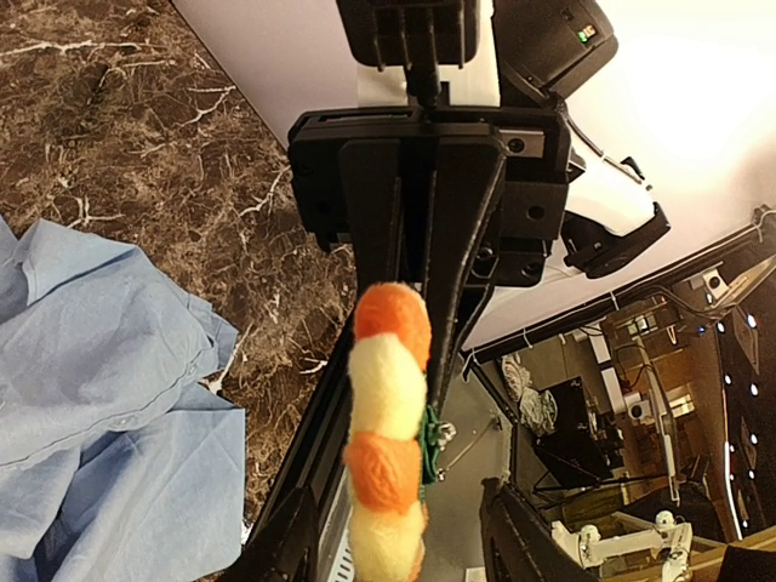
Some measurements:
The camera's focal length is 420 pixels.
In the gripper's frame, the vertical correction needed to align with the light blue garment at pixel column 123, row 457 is 125 mm down.
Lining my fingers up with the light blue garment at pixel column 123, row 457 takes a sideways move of 192 mm to the left.
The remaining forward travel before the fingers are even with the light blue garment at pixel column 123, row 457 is 111 mm.
